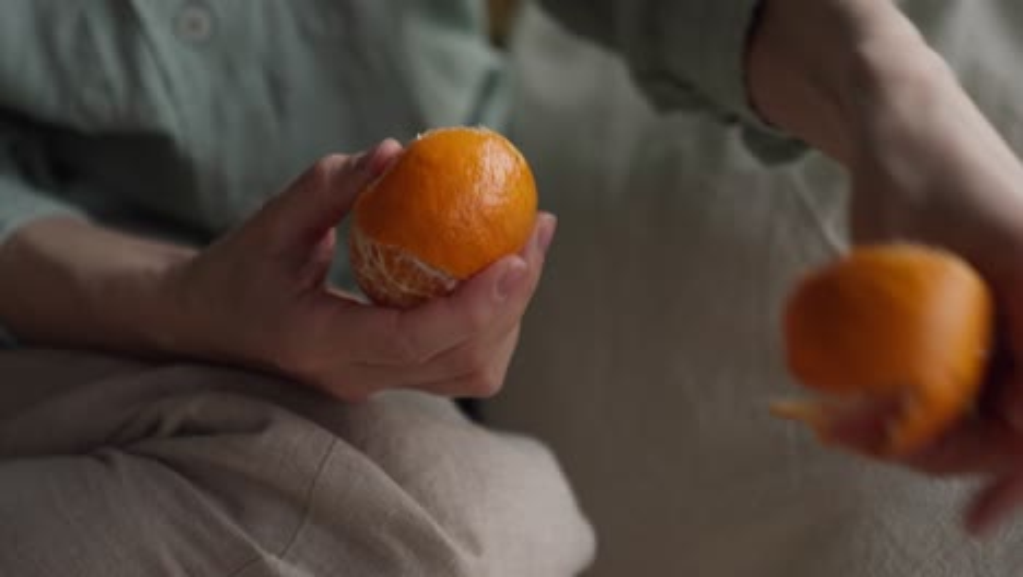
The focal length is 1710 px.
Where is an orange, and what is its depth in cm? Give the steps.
Position in the image: (890, 342)
Endpoints: (788, 355), (991, 326)
Span in the image = √((991 − 788)² + (355 − 326)²) = 205 px
Real span ≈ 6.2 cm
Distance = focal length × real span / span in the image = 1710 × 6.2 / 205 = 51.7 cm
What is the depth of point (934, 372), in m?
0.511
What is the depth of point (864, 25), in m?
0.676
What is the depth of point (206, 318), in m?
0.728
